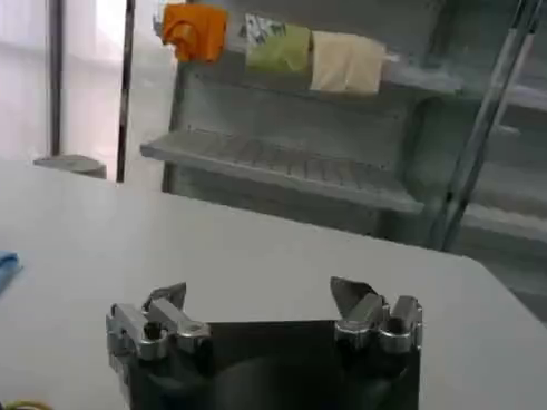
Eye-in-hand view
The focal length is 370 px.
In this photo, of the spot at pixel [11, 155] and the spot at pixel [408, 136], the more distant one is the spot at pixel [11, 155].
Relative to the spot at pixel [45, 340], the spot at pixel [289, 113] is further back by 1.18 meters.
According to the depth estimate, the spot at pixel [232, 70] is 1.42 meters from the camera.
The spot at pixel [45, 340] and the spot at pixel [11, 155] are 2.05 meters apart.
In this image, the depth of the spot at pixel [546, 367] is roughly 0.40 meters.
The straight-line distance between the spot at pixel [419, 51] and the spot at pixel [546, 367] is 1.24 meters.
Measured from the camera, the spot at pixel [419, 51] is 1.37 meters away.
